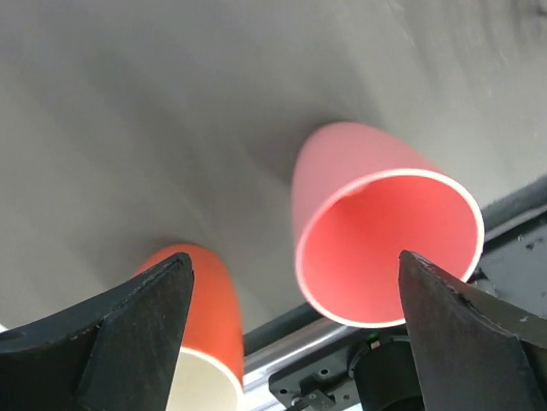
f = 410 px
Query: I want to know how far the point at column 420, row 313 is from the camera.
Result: About 0.12 m
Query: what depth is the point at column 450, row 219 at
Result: About 0.17 m
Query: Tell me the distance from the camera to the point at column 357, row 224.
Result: About 0.23 m
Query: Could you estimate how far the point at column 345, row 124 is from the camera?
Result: About 0.23 m
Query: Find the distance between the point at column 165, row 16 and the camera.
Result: About 0.21 m
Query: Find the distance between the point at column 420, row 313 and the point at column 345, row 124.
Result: About 0.14 m
